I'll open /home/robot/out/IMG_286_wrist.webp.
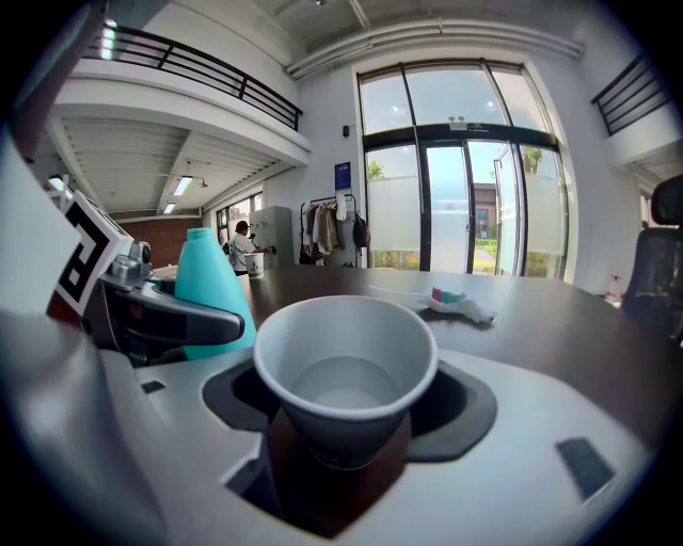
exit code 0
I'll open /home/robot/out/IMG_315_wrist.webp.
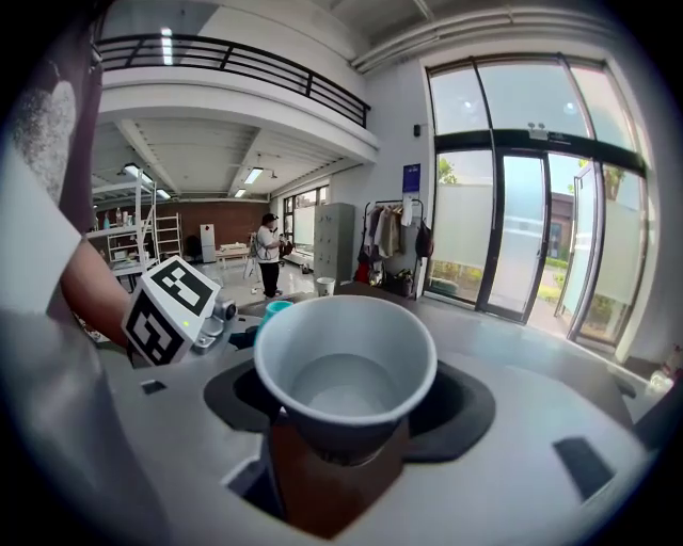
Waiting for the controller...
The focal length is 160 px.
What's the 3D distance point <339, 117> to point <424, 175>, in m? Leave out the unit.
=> 1.57
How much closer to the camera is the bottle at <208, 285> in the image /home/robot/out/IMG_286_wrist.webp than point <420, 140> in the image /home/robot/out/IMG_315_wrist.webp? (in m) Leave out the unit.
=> 1.86
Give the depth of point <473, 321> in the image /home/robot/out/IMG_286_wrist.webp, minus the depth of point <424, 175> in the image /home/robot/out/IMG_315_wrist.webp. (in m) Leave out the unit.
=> -1.85
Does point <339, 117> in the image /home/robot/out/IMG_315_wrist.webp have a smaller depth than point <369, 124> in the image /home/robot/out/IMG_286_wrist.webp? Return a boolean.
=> true
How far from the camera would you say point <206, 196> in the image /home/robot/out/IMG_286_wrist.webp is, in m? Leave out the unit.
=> 4.02
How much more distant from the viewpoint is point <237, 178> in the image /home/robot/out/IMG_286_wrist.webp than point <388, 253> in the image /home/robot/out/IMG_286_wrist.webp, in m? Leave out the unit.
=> 0.70
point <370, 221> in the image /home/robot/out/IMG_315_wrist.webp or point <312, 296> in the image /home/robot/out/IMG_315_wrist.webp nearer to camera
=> point <312, 296> in the image /home/robot/out/IMG_315_wrist.webp
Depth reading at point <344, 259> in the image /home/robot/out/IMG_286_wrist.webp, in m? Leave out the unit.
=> 2.64
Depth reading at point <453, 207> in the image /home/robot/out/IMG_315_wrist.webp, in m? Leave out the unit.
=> 2.08
